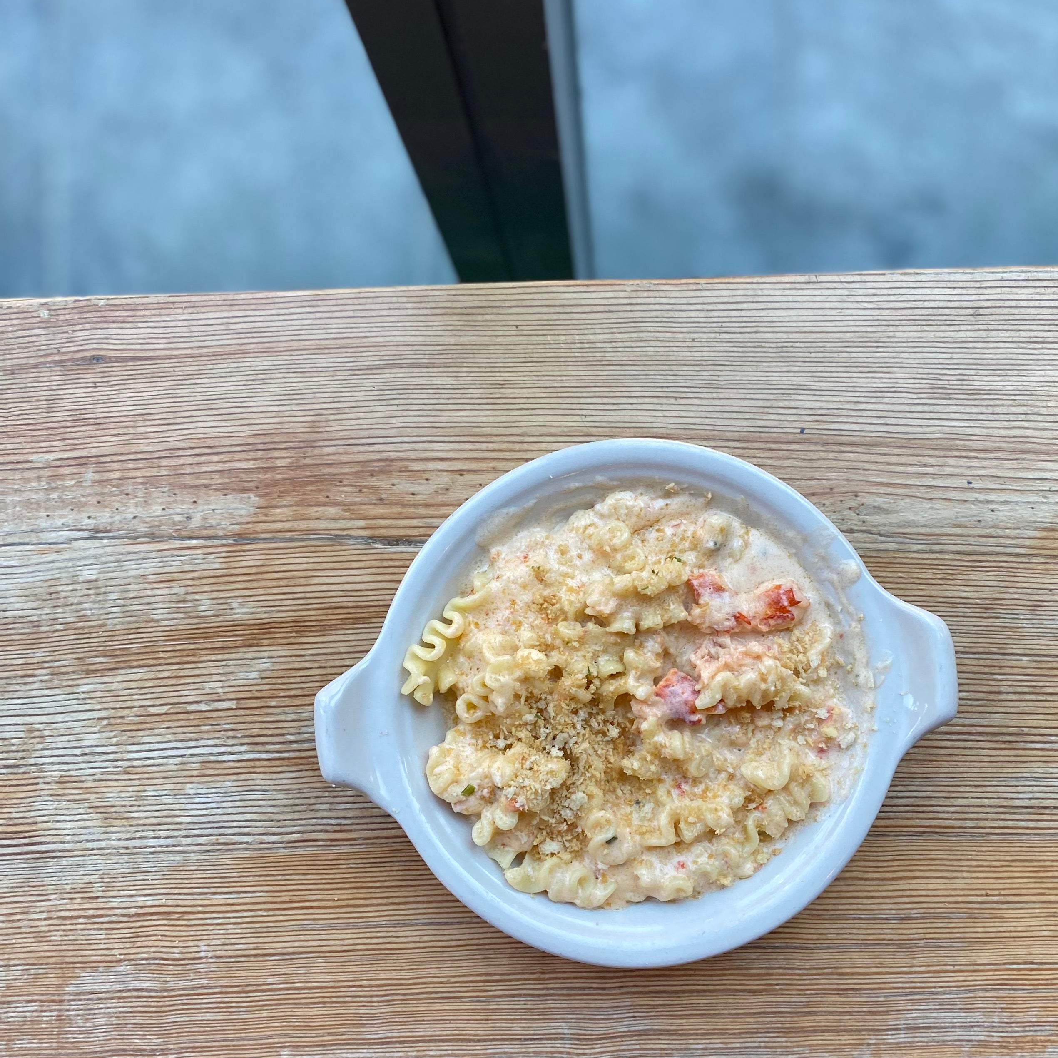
Can you tell if the chunk of lobster meat at pixel <744, 605> is more than 300 mm away from the camera? Return a boolean.
=> True
Determine the distance from the chunk of lobster meat at pixel <744, 605> to the white ceramic baking dish at pixel <647, 929>. [millimeters] No need to be exact. Use a full sentence.
=> The real-world distance between the chunk of lobster meat at pixel <744, 605> and the white ceramic baking dish at pixel <647, 929> is approximately 99 mm.
Now find how far the dish handle at pixel <924, 670> is from point <385, 1020>. [millimeters] No need to be exact. Use a full sentence.
=> Between point <385, 1020> and the dish handle at pixel <924, 670>, the distance is 199 mm.
What's the camera depth reading for point <939, 496>? [millimeters] No need to be exact. Tell me briefly.
=> Measured from the camera, point <939, 496> is 494 mm away.
Estimate how far from the lens the white ceramic baking dish at pixel <647, 929> is. [millimeters] No need to be exact. Use a full sentence.
=> Measured from the camera, the white ceramic baking dish at pixel <647, 929> is 447 mm away.
Can you tell how far the dish handle at pixel <924, 670> is from the camera? [millimeters] No need to be exact. Use a full sentence.
=> From the viewpoint of this photo, the dish handle at pixel <924, 670> is 450 mm away.
Tell me the distance from the viewpoint to point <647, 1041>. [millimeters] No need to be exact. Tell me briefly.
=> Point <647, 1041> appears at a camera distance of 478 mm.
